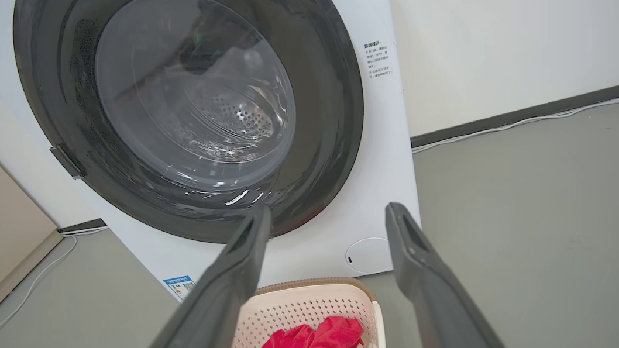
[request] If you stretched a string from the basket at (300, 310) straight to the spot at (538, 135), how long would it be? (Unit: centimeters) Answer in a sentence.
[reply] The vector from the basket at (300, 310) to the spot at (538, 135) has a length of 94.0 cm.
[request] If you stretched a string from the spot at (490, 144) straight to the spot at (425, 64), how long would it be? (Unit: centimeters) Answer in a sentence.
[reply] The vector from the spot at (490, 144) to the spot at (425, 64) has a length of 35.4 cm.
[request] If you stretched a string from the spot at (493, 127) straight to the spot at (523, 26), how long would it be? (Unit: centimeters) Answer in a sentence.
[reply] The vector from the spot at (493, 127) to the spot at (523, 26) has a length of 34.3 cm.
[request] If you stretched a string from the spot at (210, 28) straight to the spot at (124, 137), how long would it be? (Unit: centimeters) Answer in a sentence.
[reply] The vector from the spot at (210, 28) to the spot at (124, 137) has a length of 24.9 cm.
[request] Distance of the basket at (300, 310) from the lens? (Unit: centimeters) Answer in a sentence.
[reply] The distance from the camera to the basket at (300, 310) comes out to 56.0 cm.
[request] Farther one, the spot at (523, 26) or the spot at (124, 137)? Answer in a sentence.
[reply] Checking the spot at (523, 26) against the spot at (124, 137), the farther from the camera turns out to be the spot at (523, 26).
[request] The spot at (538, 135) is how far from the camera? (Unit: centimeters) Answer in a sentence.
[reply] The distance between the lens and the spot at (538, 135) is 91.3 cm.
